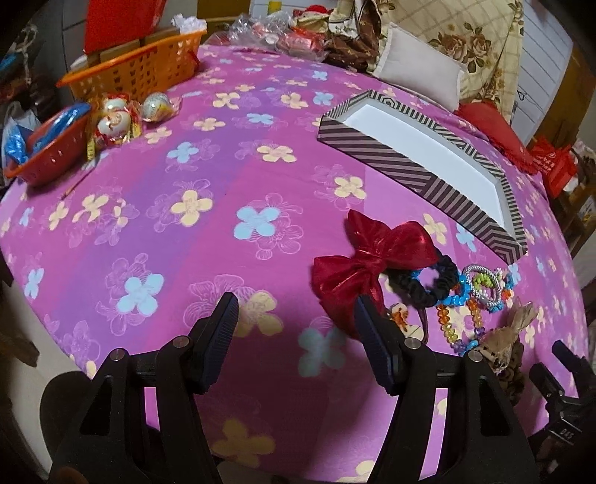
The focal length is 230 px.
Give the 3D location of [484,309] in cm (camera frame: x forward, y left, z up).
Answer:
(17.2, -19.9, -6.9)

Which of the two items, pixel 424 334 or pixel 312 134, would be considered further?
pixel 312 134

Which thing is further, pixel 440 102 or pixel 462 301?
pixel 440 102

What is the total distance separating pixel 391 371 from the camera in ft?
0.215

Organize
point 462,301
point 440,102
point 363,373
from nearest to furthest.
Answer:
point 363,373
point 462,301
point 440,102

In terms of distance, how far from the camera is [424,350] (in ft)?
0.224

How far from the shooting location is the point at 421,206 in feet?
0.772

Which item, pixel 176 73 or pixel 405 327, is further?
pixel 176 73

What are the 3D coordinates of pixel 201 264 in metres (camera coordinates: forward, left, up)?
(0.160, 0.069, -0.015)

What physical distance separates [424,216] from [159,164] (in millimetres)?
302

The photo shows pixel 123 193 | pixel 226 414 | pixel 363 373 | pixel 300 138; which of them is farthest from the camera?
pixel 300 138

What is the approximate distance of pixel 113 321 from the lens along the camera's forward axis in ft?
0.401

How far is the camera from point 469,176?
0.312 meters

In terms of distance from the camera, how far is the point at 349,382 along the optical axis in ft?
0.424

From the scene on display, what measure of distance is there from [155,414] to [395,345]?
14.6 centimetres

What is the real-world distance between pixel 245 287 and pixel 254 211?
6.9 cm

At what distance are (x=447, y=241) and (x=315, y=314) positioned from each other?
17.3 centimetres

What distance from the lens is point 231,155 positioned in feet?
0.765

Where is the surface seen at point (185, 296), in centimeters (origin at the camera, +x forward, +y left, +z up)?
(14.5, 7.6, -3.7)

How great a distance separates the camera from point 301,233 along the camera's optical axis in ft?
0.620

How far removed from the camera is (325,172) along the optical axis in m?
0.237

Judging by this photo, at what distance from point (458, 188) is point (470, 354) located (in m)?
0.311

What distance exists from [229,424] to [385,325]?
0.110 meters
